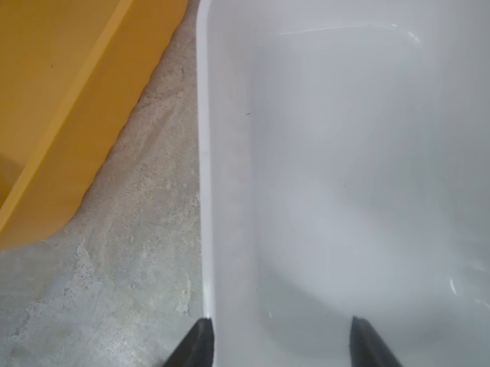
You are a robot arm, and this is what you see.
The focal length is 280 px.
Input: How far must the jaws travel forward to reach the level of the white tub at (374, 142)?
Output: roughly 123 mm
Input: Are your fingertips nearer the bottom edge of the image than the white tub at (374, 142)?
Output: yes
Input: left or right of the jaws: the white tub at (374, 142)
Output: right
